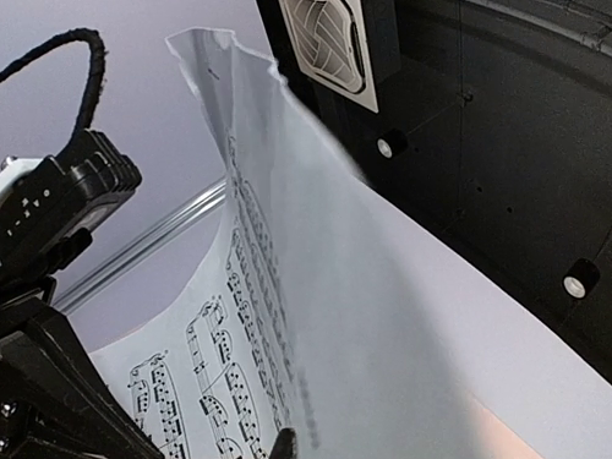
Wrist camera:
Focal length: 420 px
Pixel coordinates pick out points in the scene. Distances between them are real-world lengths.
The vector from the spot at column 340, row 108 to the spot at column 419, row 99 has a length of 66 centimetres.
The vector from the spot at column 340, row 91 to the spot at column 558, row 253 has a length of 203 centimetres.
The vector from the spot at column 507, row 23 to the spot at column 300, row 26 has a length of 140 centimetres.
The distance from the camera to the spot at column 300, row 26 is 270 centimetres.
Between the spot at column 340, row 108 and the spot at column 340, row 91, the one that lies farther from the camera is the spot at column 340, row 108.
